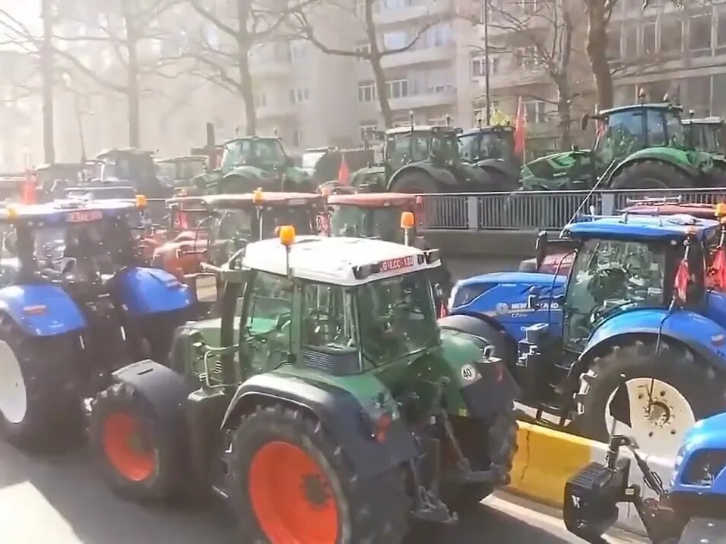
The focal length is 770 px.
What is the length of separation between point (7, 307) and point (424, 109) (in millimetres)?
31471

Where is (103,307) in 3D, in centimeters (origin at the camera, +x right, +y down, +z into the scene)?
(-228, 32, 691)

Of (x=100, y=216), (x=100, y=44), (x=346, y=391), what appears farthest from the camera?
(x=100, y=44)

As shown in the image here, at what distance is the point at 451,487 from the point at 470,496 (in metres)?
0.39

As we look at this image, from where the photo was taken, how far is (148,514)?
17.3 ft

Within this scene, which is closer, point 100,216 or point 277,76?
point 100,216

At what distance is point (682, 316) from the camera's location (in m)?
5.44

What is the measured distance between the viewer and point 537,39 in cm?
2492

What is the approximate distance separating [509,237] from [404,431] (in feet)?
28.3

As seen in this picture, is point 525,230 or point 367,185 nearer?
point 525,230

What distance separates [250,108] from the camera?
2348 cm

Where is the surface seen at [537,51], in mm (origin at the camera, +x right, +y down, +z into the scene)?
(5841, -7413, 25524)

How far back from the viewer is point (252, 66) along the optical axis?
40.6m

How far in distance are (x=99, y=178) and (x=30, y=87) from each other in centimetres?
1567

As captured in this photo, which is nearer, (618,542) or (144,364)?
(618,542)

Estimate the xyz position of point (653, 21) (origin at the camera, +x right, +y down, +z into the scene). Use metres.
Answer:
(10.90, -9.40, 28.34)

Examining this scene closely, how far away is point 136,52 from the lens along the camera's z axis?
26.8 metres

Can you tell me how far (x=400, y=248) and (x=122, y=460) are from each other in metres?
2.56

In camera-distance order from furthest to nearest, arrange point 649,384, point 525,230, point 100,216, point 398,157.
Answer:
point 398,157 > point 525,230 > point 100,216 > point 649,384

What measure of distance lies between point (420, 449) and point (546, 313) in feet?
9.09

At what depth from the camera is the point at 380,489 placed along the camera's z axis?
402cm

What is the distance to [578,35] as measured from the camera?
86.1 ft

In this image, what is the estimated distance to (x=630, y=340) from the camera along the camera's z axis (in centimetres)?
550
